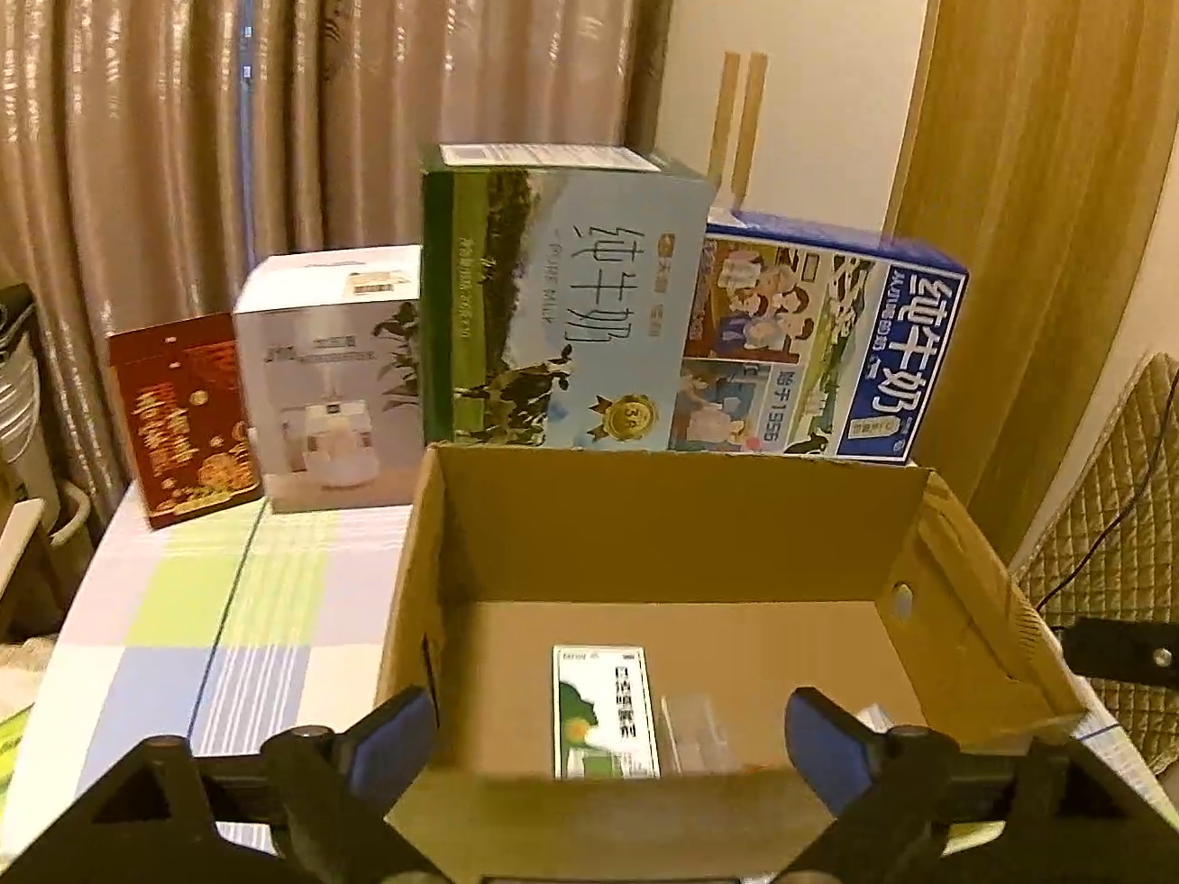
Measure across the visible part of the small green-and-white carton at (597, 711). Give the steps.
Physical size ≈ 5.5 cm
Edges: (555, 713), (652, 710)
Size in pixels = √((652 − 555)² + (713 − 710)²) = 97 px
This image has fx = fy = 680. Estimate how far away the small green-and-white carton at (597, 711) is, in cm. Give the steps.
Depth = focal length × physical size / size in pixels = 680 × 5.5 / 97 = 38.6 cm
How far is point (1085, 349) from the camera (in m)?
0.786
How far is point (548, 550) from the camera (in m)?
0.435
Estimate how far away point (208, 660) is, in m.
0.388
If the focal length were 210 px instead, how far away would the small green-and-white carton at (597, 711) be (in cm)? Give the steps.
Depth = focal length × physical size / size in pixels = 210 × 5.5 / 97 = 11.9 cm
